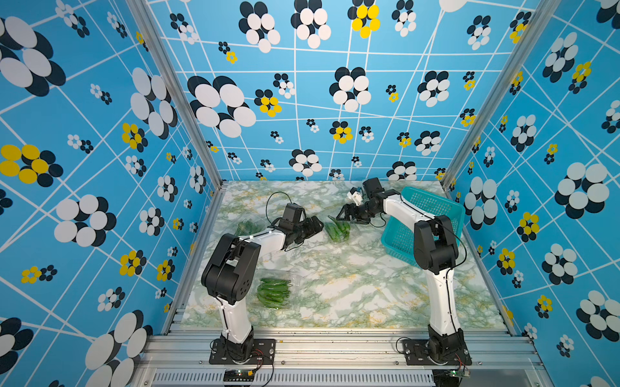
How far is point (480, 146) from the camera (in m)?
1.01
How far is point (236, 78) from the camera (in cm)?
87.6
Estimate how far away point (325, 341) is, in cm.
78.6
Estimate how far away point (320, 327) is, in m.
0.80
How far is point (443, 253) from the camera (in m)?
0.60
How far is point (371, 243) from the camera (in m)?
1.01
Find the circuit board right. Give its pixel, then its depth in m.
(441, 377), 0.713 m
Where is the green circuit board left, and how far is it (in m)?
(229, 374), 0.732 m
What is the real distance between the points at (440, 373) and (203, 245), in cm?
97.1
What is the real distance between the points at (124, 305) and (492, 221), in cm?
129.4
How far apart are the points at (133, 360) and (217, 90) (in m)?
0.93
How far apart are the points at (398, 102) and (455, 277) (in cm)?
71.4
